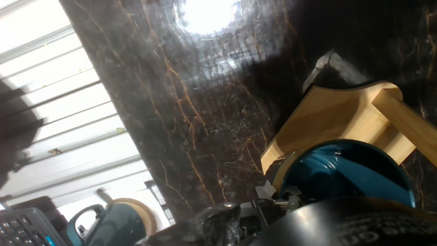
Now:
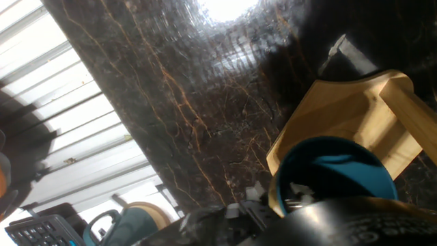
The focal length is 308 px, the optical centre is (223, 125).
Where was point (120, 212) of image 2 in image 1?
[105, 208]
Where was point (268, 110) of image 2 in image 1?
[266, 111]
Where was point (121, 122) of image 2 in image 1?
[116, 114]
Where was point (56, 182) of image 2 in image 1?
[36, 173]
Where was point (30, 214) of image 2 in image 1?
[3, 207]
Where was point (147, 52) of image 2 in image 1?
[153, 44]
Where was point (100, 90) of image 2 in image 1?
[98, 79]
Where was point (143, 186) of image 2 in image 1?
[130, 182]
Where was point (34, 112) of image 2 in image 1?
[22, 97]
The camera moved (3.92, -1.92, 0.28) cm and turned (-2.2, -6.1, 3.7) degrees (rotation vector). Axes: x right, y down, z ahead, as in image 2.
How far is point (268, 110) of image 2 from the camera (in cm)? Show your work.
In image 1: (266, 111)
Lens distortion: small
Corrected for the turn = (266, 111) rotated by (2.2, 6.1, -3.7) degrees = (299, 95)
Shift in x = 299 - 268 = 31 px
Pixels from centre = 299 - 223 = 76 px
Depth = (focal length * move right - pixels from centre * move ahead) / shift = (308 * 3.92 - 76 * 0.28) / 31 = (1207.36 - 21.28) / 31 = 1186.08 / 31 = 38.3 cm
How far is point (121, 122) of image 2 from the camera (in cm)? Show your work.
In image 1: (116, 114)
Lens distortion: small
Corrected for the turn = (116, 114) rotated by (2.2, 6.1, -3.7) degrees = (151, 108)
Shift in x = 151 - 121 = 30 px
Pixels from centre = 151 - 223 = -72 px
Depth = (focal length * move right - pixels from centre * move ahead) / shift = (308 * 3.92 - (-72) * 0.28) / 30 = (1207.36 - (-20.16)) / 30 = 1227.52 / 30 = 40.9 cm
